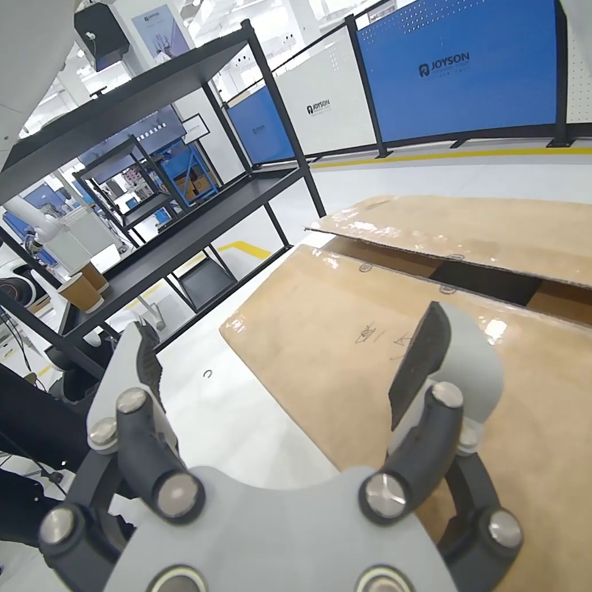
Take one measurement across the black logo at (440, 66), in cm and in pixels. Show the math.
Real size ≈ 31.1 cm
Opposite edges: (418, 73), (469, 59)
Size in pixels = sqrt((469 - 418)^2 + (73 - 59)^2) = 53 px
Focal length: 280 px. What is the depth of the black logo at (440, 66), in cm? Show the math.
Depth = focal length * real size / size in pixels = 280 * 31.1 / 53 = 164.3 cm
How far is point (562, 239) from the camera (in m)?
0.16
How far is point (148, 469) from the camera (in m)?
0.06
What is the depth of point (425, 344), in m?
0.09
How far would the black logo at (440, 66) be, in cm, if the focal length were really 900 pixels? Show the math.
Depth = focal length * real size / size in pixels = 900 * 31.1 / 53 = 528.1 cm
